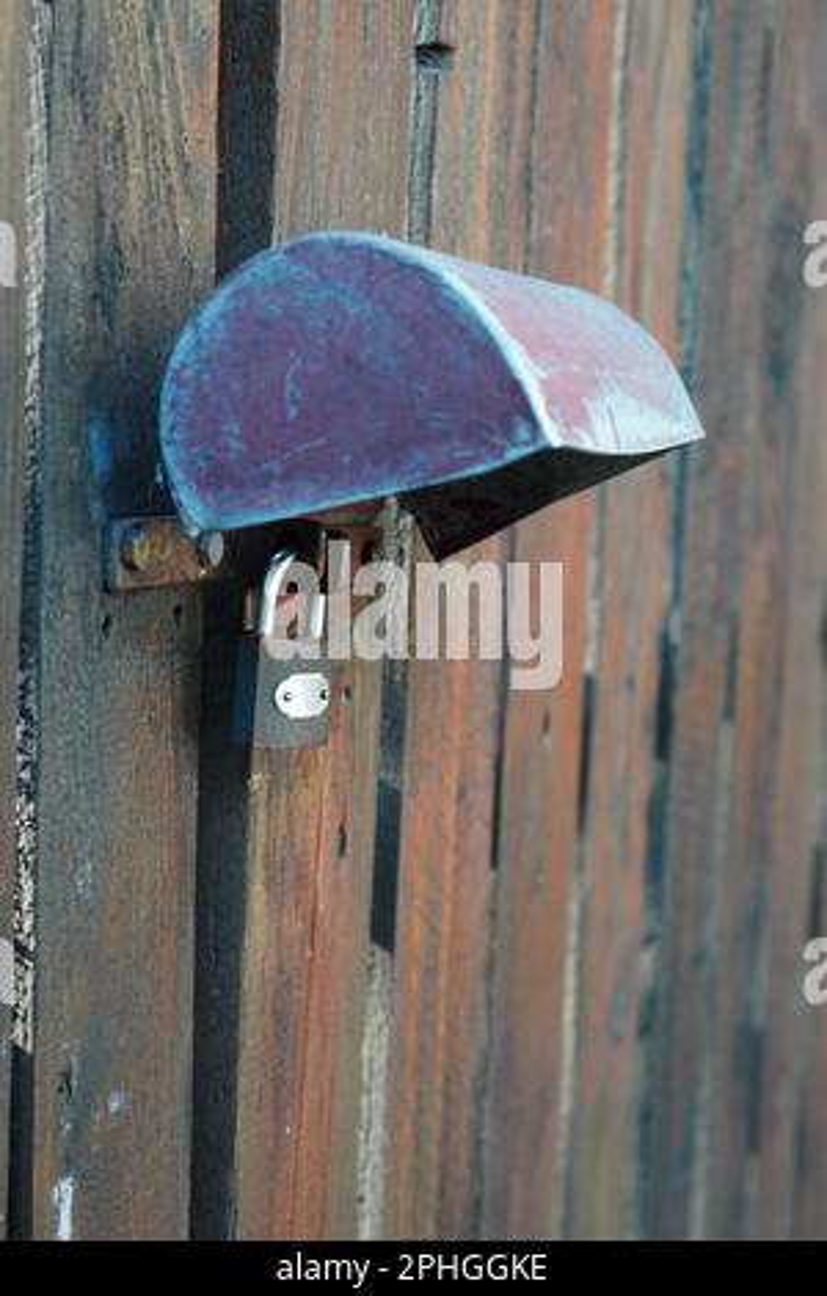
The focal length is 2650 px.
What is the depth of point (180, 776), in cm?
105.3
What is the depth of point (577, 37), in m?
1.26
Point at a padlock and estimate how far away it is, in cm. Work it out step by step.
Location: (282, 674)
Opposite edges: (279, 748), (288, 550)
Span in pixels = √((288 − 279)² + (748 − 550)²) = 198 px
Real span ≈ 7.8 cm
Depth = focal length × real span / span in pixels = 2650 × 7.8 / 198 = 104.4 cm
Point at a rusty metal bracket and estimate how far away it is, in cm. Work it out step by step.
Location: (221, 550)
Opposite edges: (103, 561), (381, 533)
Span in pixels = √((381 − 103)² + (561 − 533)²) = 279 px
Real span ≈ 10.7 cm
Depth = focal length × real span / span in pixels = 2650 × 10.7 / 279 = 101.6 cm
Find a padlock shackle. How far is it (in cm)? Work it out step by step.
Location: (277, 591)
Opposite edges: (274, 555), (312, 638)
Span in pixels = √((312 − 274)² + (638 − 555)²) = 91 px
Real span ≈ 3.6 cm
Depth = focal length × real span / span in pixels = 2650 × 3.6 / 91 = 104.8 cm
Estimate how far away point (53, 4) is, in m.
0.96
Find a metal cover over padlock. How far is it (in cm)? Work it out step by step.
Location: (409, 392)
Opposite edges: (166, 392), (685, 392)
Span in pixels = 685 − 166 = 519 px
Real span ≈ 18.4 cm
Depth = focal length × real span / span in pixels = 2650 × 18.4 / 519 = 93.9 cm
